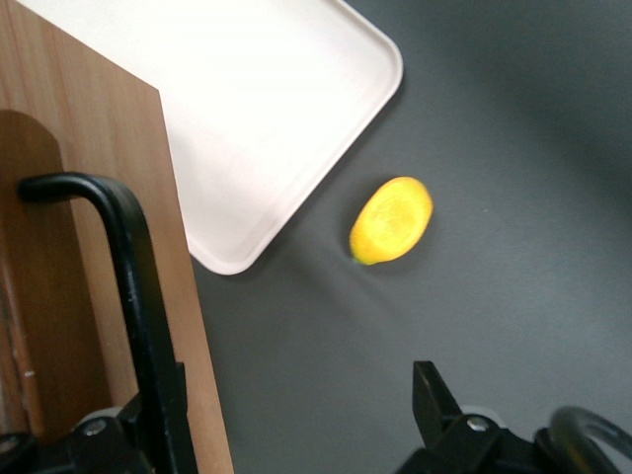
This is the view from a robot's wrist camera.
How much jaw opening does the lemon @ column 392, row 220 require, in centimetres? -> 5.6 cm.
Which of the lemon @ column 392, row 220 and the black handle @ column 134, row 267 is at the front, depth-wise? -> The black handle.
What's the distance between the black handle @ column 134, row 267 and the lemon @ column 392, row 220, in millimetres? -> 241 mm.
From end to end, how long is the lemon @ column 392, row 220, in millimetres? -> 86 mm.
